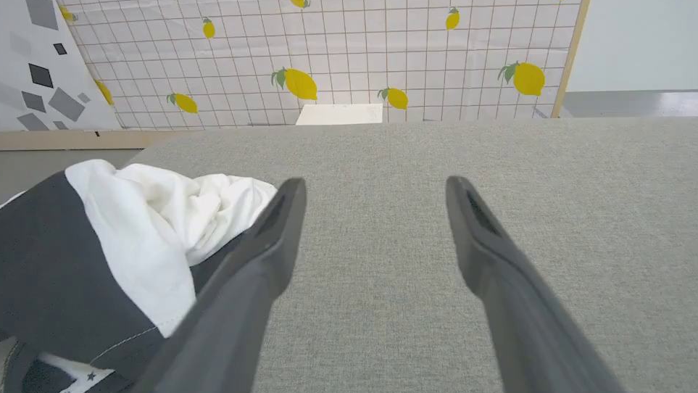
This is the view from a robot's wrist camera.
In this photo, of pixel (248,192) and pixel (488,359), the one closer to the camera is pixel (488,359).
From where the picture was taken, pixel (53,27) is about 84.0 centimetres away.
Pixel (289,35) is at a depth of 81.7 centimetres.
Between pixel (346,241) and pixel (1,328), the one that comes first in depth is pixel (1,328).
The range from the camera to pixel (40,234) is 23.3 centimetres.
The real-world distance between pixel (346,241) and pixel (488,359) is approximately 13.0 centimetres.
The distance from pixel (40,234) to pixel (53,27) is 91.7 centimetres.
